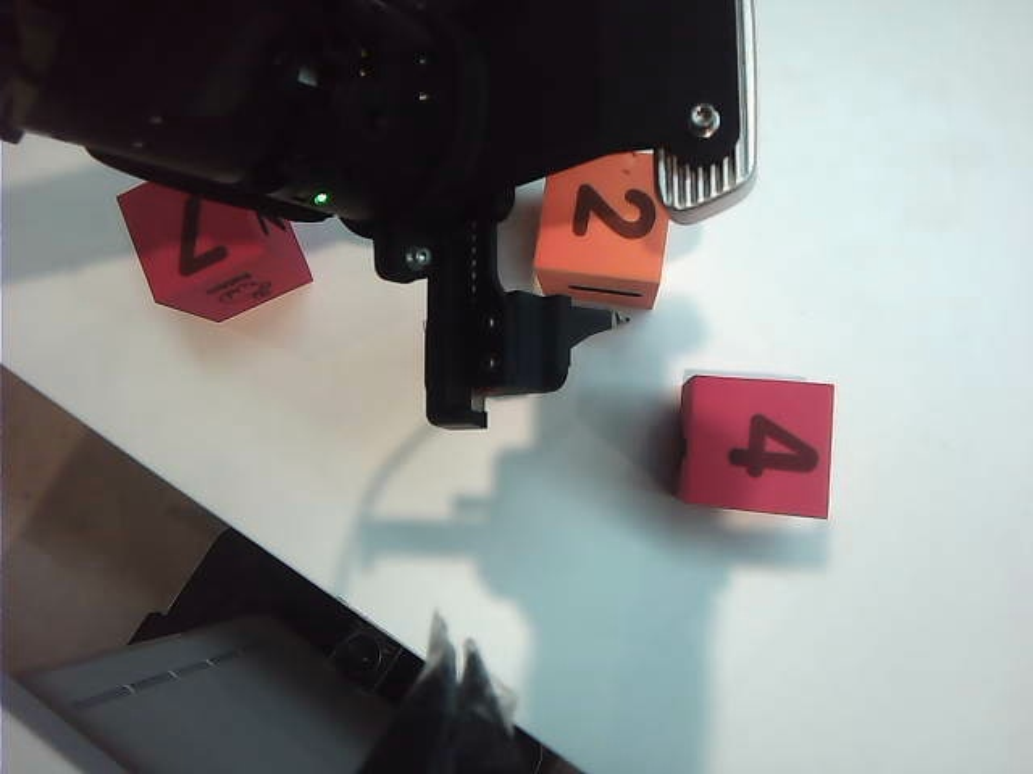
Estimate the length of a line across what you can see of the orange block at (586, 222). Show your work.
True span ≈ 4.9 cm
Opposite edges: (541, 216), (665, 234)
Span in pixels = sqrt((665 - 541)^2 + (234 - 216)^2) = 125 px
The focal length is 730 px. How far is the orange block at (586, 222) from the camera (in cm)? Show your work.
Depth = focal length * true span / span in pixels = 730 * 4.9 / 125 = 28.6 cm
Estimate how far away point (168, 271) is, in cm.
30.4
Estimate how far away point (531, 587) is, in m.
0.325
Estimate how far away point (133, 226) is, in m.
0.307
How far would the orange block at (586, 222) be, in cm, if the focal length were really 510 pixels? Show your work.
Depth = focal length * true span / span in pixels = 510 * 4.9 / 125 = 20.0 cm
